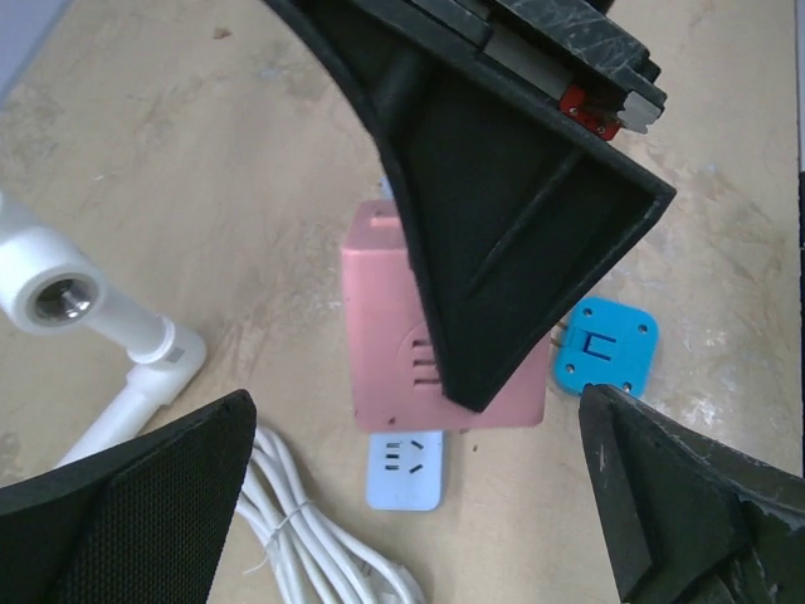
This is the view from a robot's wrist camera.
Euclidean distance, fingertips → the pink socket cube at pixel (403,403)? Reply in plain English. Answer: The straight-line distance between the gripper tips and the pink socket cube at pixel (403,403) is 1.3 cm.
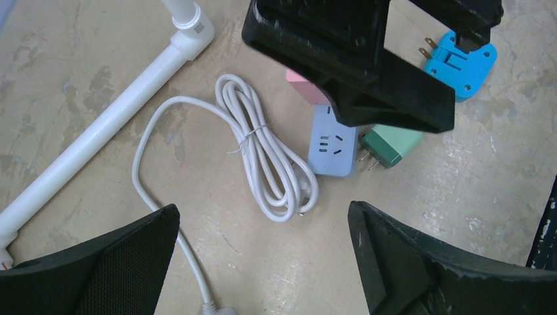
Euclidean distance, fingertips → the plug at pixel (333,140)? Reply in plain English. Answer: The straight-line distance between the gripper tips and the plug at pixel (333,140) is 14.9 cm.
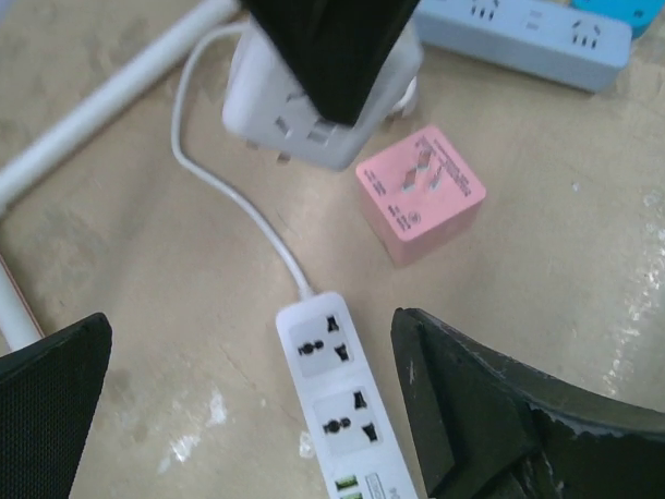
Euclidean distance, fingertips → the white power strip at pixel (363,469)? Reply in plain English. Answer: The straight-line distance between the gripper tips and the white power strip at pixel (363,469) is 17.4 cm.
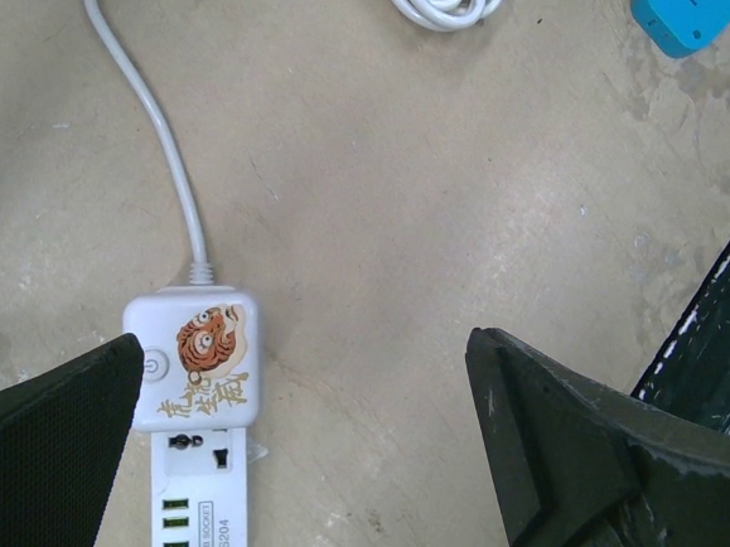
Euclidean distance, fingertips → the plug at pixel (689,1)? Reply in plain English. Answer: The straight-line distance between the gripper tips and the plug at pixel (689,1) is 35.5 cm.
